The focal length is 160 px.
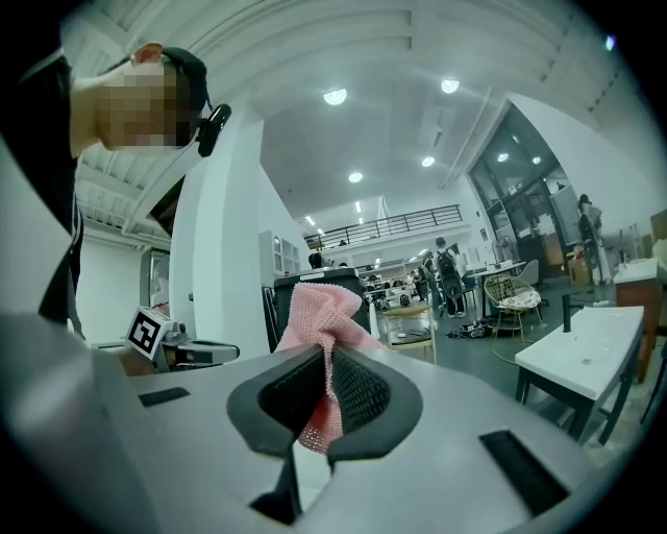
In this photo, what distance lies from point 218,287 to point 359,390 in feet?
2.03

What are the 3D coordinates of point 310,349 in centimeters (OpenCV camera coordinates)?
(-1.3, 5.5, 9.4)

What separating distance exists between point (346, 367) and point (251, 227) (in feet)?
2.67

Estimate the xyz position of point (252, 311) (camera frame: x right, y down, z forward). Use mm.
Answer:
(-345, 206, 640)

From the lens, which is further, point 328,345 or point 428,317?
point 428,317

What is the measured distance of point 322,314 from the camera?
0.349ft

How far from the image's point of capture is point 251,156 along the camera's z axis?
808 millimetres

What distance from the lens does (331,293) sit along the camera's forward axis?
115 millimetres

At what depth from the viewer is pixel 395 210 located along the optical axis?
6692mm

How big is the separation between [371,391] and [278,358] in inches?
2.02

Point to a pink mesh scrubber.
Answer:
(325, 310)

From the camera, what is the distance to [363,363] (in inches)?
2.89

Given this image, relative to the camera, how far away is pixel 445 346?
1.65 metres

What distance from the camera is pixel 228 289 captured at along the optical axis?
54.1 cm

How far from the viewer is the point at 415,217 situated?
21.694 feet

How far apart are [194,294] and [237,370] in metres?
0.72

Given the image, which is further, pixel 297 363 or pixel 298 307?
pixel 298 307

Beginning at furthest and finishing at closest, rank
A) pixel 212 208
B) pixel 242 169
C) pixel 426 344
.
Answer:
pixel 426 344
pixel 242 169
pixel 212 208
